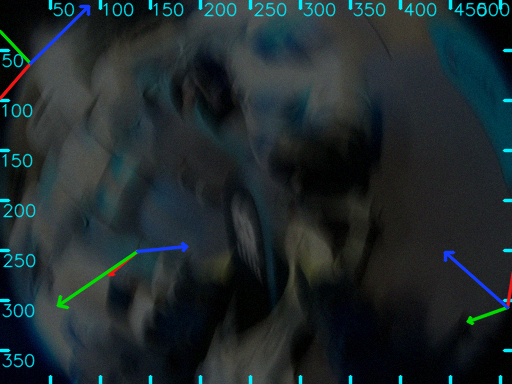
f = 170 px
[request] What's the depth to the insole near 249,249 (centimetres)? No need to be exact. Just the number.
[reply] 12
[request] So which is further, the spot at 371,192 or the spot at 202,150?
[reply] spot at 202,150
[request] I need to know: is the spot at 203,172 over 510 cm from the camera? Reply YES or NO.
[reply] NO
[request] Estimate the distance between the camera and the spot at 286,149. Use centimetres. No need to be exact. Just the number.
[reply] 13
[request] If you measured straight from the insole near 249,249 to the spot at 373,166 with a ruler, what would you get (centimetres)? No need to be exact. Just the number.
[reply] 21
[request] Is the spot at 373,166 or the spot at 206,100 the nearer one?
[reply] spot at 373,166
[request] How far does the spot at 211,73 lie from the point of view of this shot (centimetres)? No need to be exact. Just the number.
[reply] 91
